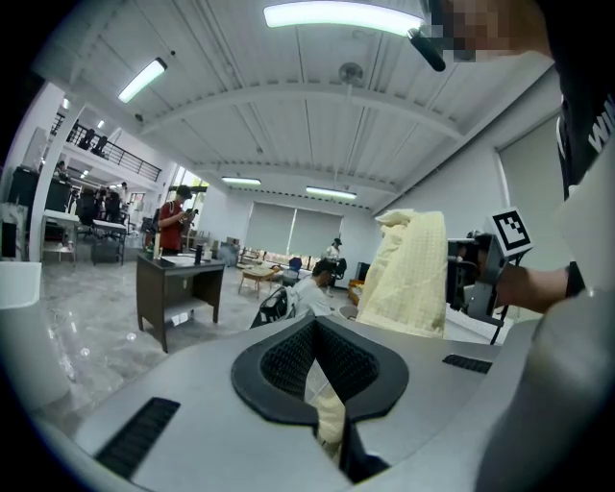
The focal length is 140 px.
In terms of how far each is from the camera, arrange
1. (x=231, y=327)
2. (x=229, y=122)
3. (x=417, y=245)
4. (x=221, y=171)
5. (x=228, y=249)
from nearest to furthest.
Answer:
(x=417, y=245), (x=231, y=327), (x=229, y=122), (x=221, y=171), (x=228, y=249)

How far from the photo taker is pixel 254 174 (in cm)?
357.6

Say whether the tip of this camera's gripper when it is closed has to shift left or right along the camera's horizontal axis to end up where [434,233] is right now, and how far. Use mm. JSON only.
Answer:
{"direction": "right", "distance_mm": 168}

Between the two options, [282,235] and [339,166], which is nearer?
[339,166]

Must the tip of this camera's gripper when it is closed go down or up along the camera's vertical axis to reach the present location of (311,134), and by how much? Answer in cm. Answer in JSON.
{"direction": "up", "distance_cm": 185.6}

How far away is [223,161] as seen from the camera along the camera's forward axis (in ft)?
10.40

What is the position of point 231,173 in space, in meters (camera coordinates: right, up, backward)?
(-2.265, 1.992, -3.490)

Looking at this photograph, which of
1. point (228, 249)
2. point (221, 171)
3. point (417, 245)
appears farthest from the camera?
point (228, 249)

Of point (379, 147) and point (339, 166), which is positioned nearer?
point (379, 147)

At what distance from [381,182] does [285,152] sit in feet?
7.09

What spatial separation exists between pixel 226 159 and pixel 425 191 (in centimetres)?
444.7

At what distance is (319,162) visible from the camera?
2.82 metres

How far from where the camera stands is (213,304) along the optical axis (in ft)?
4.91

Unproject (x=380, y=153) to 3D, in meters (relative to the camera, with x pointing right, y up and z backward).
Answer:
(1.152, 1.582, -2.131)

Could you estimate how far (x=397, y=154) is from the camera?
2.02 m

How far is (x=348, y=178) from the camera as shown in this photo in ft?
9.99

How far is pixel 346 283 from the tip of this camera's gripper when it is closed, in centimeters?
479.5

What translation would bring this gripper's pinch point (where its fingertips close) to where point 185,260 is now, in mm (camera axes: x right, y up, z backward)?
(-1228, -98, -1027)

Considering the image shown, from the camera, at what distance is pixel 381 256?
23.7cm

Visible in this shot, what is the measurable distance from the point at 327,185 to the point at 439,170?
8.707 feet

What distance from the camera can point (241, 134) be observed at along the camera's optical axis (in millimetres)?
2124

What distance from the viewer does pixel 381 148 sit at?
200.8 cm

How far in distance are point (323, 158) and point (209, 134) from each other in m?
2.36

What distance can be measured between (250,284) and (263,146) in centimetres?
314.0

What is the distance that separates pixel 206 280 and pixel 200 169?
3651 mm

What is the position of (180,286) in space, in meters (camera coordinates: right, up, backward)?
(-1.339, -0.422, -1.140)

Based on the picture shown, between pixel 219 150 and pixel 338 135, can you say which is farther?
pixel 219 150
